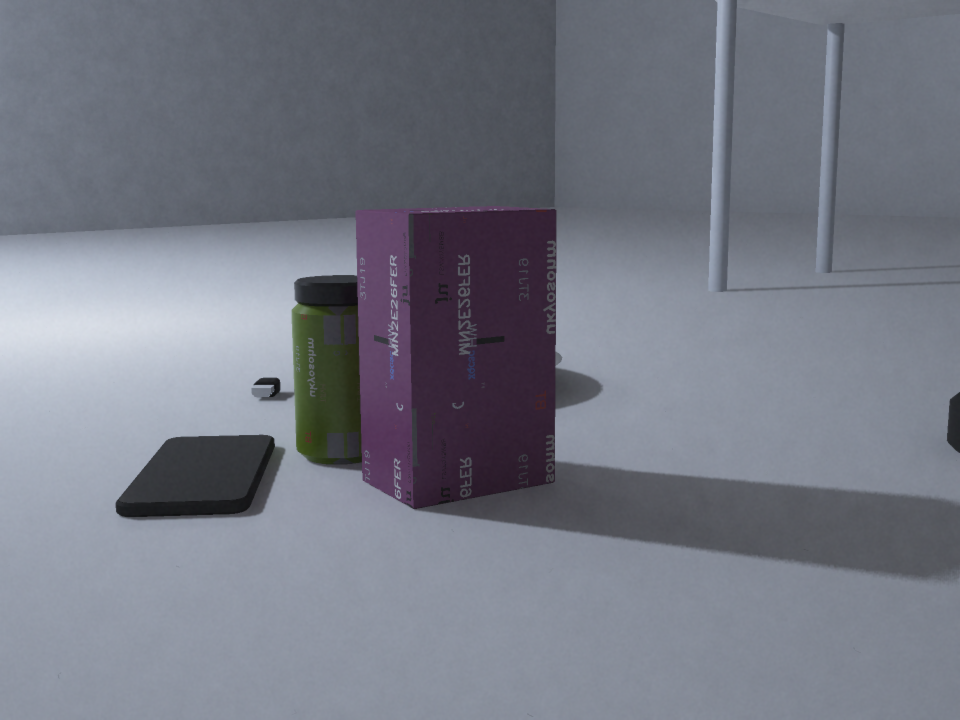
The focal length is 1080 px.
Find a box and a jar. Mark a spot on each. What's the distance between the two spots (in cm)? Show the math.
Box: at (456, 350), depth ~ 61.3 cm
Jar: at (327, 369), depth ~ 69.0 cm
Gap across the image ~ 8.5 cm
Depth gap = 69.0 - 61.3 = 7.7 cm
Distance = sqrt(gap across the image**2 + depth gap**2) = sqrt(8.5**2 + 7.7**2) = 11.5 cm
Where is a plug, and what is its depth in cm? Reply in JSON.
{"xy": [266, 387], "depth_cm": 90.4}
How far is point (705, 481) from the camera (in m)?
0.67
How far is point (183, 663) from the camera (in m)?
0.42
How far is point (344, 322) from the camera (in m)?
0.69
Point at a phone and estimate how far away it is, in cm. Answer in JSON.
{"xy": [199, 477], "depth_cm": 65.1}
